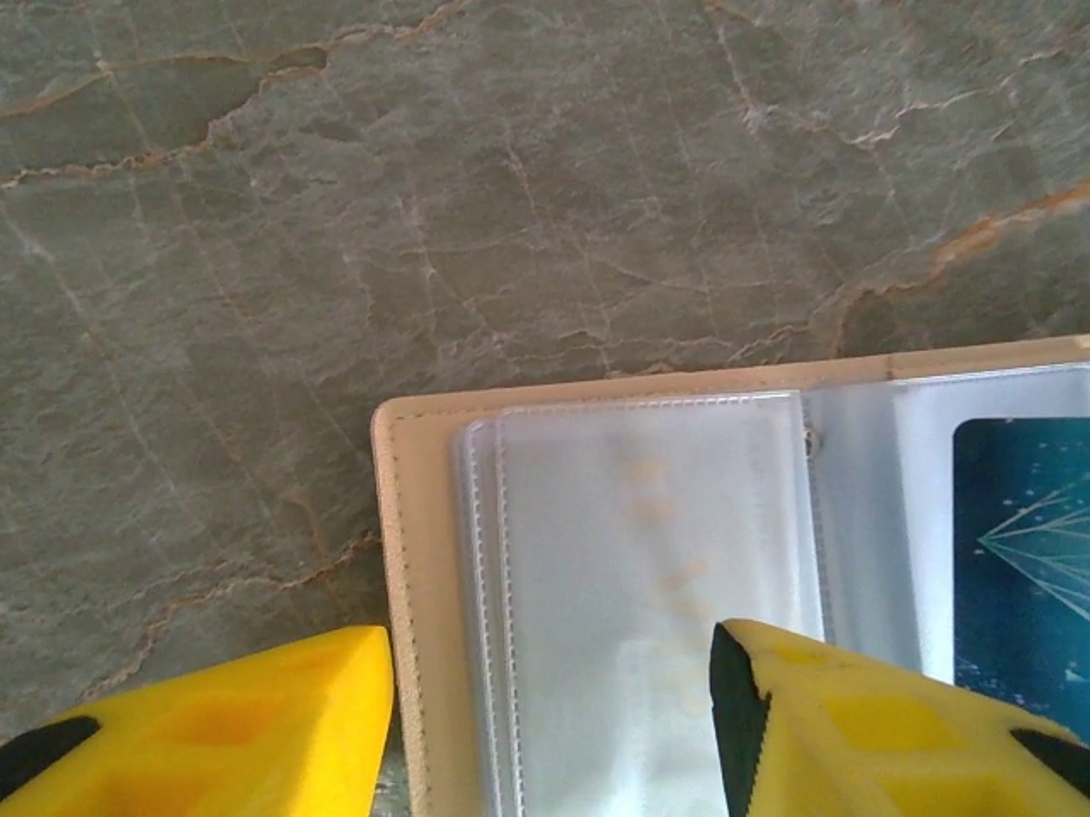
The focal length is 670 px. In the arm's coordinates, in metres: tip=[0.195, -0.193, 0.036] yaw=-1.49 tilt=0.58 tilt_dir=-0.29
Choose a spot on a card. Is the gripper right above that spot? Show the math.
Card: at (1019, 468)
Spot straight below the gripper: (525, 633)
Gap right in the image ≈ 0.065 m
Gap up in the image ≈ 0.026 m
Image right, in the arm's axes = (cos(yaw), sin(yaw)) = (cos(-1.49), sin(-1.49)) = (0.081, -0.997)
Image up, in the arm's axes = (-sin(yaw), cos(yaw)) = (0.997, 0.081)
Move = gap right × image right + gap up × image up = 0.065 × (0.081, -0.997) + 0.026 × (0.997, 0.081) = (0.031, -0.063) m
Goal = tip + move = (0.195, -0.193) + (0.031, -0.063) = (0.226, -0.256) m
Length of the move = √(0.031² + (-0.063)²) = 0.070 m
Lined up (within 0.02 m)? 0.070 ≥ 0.02, so no
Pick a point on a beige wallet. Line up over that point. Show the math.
Beige wallet: at (414, 429)
Spot straight below the gripper: (525, 633)
Gap right in the image ≈ -0.017 m
Gap up in the image ≈ 0.034 m
Image right, in the arm's axes = (cos(yaw), sin(yaw)) = (cos(-1.49), sin(-1.49)) = (0.081, -0.997)
Image up, in the arm's axes = (-sin(yaw), cos(yaw)) = (0.997, 0.081)
Move = gap right × image right + gap up × image up = -0.017 × (0.081, -0.997) + 0.034 × (0.997, 0.081) = (0.033, 0.020) m
Goal = tip + move = (0.195, -0.193) + (0.033, 0.020) = (0.228, -0.173) m
Length of the move = √(0.033² + 0.020²) = 0.039 m
Lined up before the move (within 0.02 m)? 0.039 ≥ 0.02, so no
